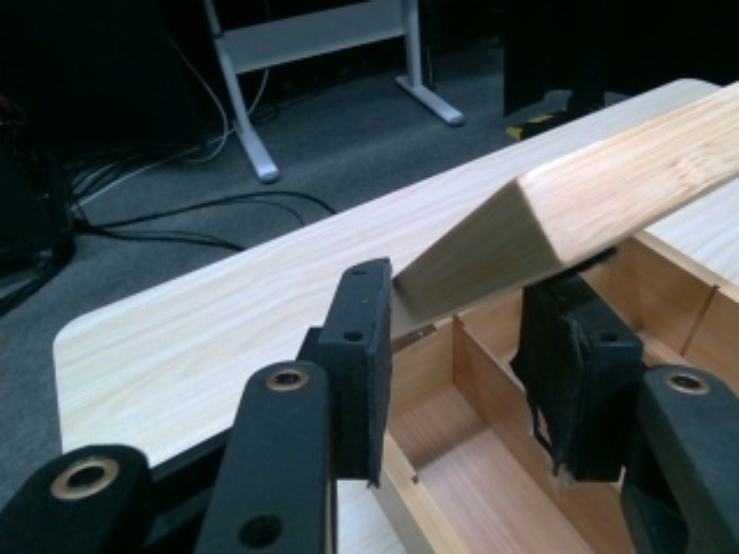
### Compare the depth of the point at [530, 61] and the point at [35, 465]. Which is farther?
The farther one is the point at [530, 61].

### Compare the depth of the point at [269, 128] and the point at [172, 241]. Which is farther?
The farther one is the point at [269, 128].

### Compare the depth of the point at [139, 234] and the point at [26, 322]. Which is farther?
The farther one is the point at [139, 234].

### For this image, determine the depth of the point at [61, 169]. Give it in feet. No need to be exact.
Close to 6 feet.

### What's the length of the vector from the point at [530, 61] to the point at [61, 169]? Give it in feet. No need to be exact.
Roughly 6 feet.

